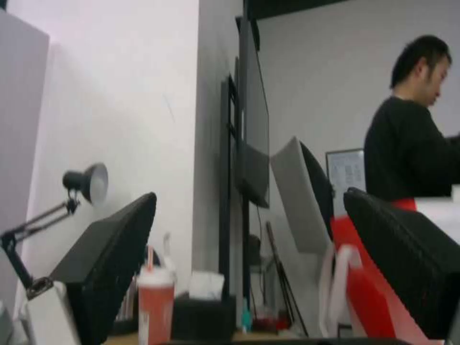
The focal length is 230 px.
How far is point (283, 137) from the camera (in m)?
3.258
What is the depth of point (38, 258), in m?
1.068
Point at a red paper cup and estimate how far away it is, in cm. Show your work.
Pixel: (155, 283)
Endpoints: (139, 305), (172, 305)
Apparent span = 172 − 139 = 33 px
True span ≈ 7.0 cm
Depth = focal length × true span ÷ apparent span = 230 × 7.0 ÷ 33 = 48.8 cm
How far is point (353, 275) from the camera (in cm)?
36.6
